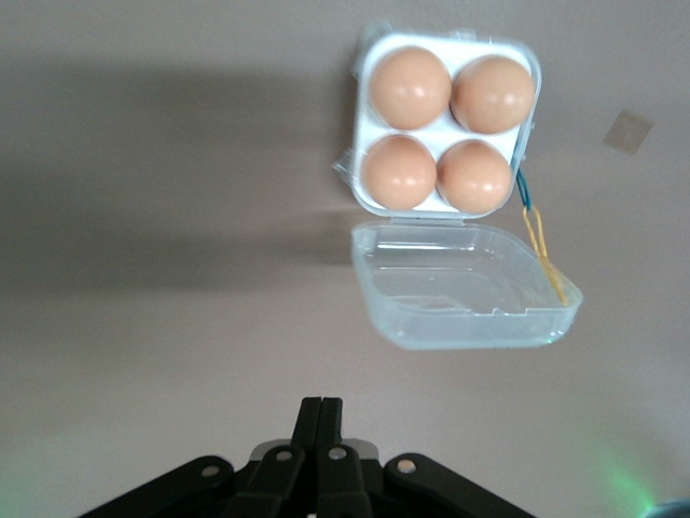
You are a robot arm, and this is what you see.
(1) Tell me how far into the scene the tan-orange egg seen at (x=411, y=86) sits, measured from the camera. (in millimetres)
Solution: 209
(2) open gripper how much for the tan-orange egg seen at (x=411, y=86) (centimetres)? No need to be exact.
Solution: 4
